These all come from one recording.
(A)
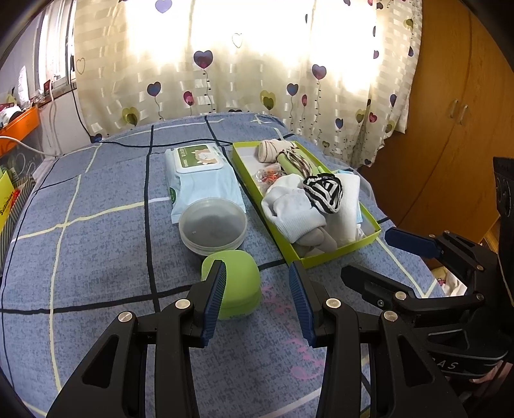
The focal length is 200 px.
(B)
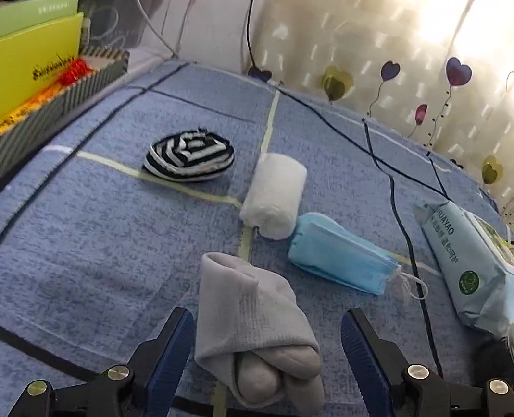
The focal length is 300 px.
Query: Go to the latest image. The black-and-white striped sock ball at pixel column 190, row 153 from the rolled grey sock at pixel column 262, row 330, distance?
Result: 16.0 cm.
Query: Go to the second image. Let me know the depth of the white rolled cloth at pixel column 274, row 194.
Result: 23.2 cm.
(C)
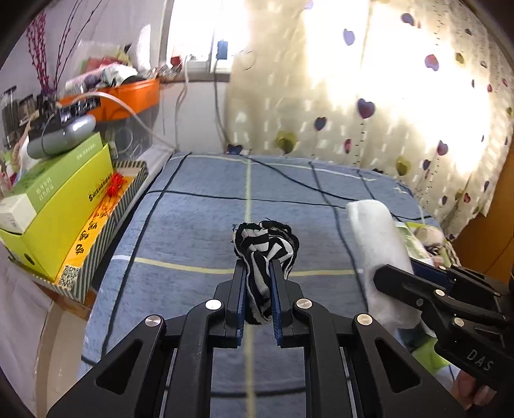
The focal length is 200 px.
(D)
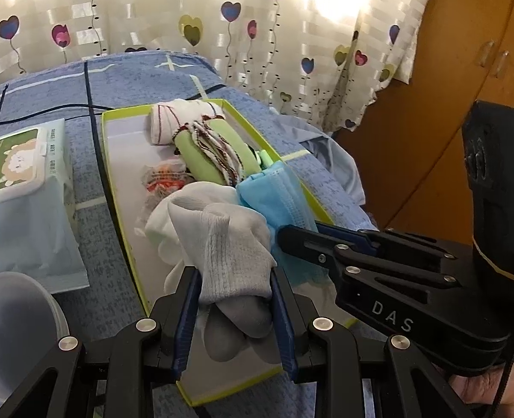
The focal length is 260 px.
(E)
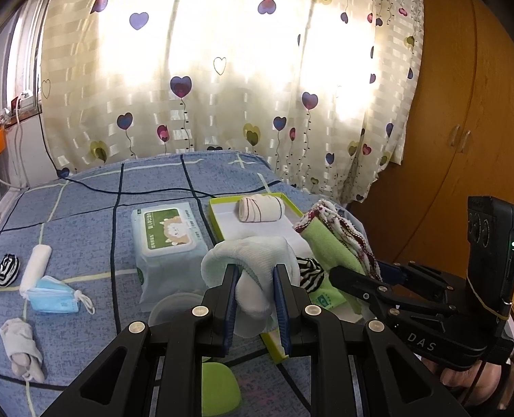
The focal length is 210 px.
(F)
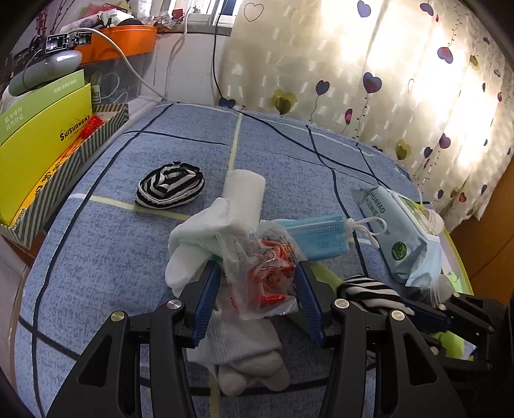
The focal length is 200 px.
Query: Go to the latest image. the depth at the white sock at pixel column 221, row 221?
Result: 11.6 cm.
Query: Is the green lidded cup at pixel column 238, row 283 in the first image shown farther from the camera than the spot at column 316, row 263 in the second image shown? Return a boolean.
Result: False
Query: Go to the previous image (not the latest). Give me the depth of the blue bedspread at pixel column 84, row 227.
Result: 27.9 cm.
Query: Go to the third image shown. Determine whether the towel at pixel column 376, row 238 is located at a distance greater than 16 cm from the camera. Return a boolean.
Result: False
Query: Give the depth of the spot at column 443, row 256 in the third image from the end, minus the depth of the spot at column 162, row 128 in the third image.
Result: -39.9 cm.
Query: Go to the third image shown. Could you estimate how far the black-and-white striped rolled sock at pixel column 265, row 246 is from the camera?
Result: 12.3 cm.
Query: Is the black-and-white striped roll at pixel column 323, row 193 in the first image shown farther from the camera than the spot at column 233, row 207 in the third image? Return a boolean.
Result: False
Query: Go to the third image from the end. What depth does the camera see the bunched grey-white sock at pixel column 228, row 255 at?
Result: 10.3 cm.
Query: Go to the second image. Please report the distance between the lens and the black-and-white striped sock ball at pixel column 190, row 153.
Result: 23.4 cm.
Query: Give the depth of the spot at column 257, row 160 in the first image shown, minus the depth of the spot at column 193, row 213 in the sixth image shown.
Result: 20.5 cm.
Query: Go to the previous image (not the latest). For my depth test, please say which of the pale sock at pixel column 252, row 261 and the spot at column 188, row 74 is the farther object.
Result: The spot at column 188, row 74.
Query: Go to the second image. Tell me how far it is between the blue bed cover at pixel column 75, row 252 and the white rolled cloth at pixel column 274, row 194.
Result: 15.1 cm.
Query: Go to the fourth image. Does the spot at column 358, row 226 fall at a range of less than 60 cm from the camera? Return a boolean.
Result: True
